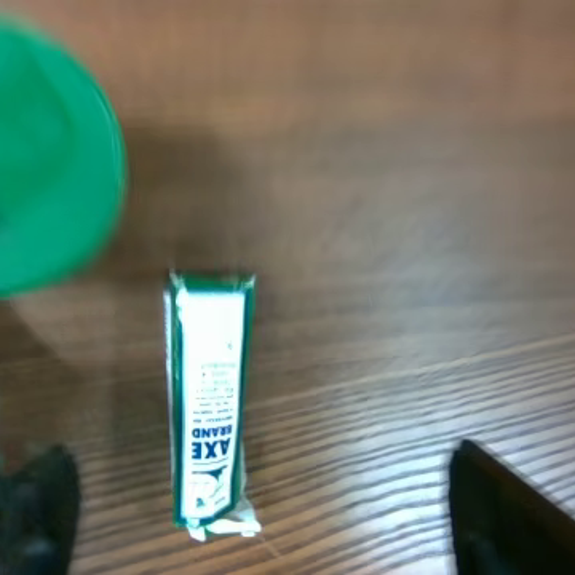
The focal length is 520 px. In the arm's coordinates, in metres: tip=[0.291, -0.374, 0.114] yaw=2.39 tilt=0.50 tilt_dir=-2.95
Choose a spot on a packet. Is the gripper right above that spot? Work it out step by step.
Packet: pixel (210, 301)
Where the gripper would land: (176, 362)
Error right in the image ≈ 0.011 m
Error up in the image ≈ 0.023 m
Image right, in the arm's axes = (cos(yaw), sin(yaw)) = (cos(2.39), sin(2.39)) = (-0.731, 0.683)
Image up, in the arm's axes = (-sin(yaw), cos(yaw)) = (-0.683, -0.731)
Move = error right × image right + error up × image up = 0.011 × (-0.731, 0.683) + 0.023 × (-0.683, -0.731) = (-0.024, -0.009) m
Goal = tip + move = (0.291, -0.374) + (-0.024, -0.009) = (0.267, -0.383) m
Length of the move = √((-0.024)² + (-0.009)²) = 0.026 m
Lined up (within 0.02 m)? 0.026 ≥ 0.02, so no
